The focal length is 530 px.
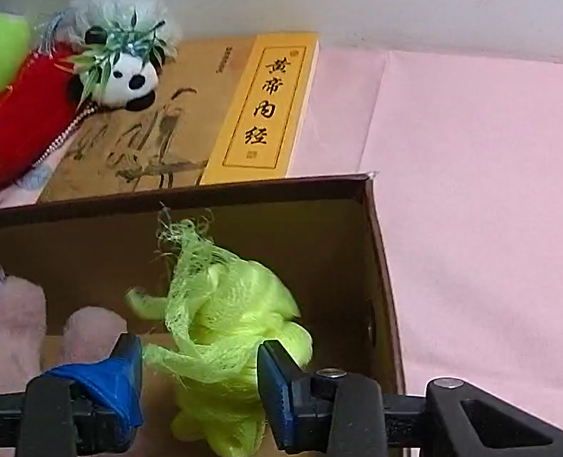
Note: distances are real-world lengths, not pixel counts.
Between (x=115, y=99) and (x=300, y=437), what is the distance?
1.221 ft

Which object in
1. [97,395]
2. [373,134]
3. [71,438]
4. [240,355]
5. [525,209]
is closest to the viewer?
[71,438]

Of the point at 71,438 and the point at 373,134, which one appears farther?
the point at 373,134

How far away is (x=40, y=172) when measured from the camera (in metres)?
0.402

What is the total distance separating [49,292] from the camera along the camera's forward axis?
26.1cm

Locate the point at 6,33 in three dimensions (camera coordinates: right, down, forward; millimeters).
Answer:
(-265, -194, 451)

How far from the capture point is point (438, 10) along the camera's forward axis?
0.401m

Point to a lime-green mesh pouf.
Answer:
(235, 318)

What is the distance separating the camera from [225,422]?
0.598 feet

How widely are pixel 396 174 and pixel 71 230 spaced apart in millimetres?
215

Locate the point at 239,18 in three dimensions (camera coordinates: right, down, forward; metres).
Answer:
(-0.034, -0.187, 0.449)

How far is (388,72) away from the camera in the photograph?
420mm

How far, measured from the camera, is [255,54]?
442 millimetres

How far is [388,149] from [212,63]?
17.6 centimetres

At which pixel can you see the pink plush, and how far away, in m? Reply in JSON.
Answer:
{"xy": [6, 325], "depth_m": 0.217}

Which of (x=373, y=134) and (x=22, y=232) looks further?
(x=373, y=134)

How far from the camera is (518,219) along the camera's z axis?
0.317m

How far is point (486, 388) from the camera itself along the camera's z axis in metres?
0.255

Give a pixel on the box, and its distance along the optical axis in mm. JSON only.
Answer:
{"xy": [91, 211], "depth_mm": 219}

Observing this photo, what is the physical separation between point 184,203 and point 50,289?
10.1 centimetres
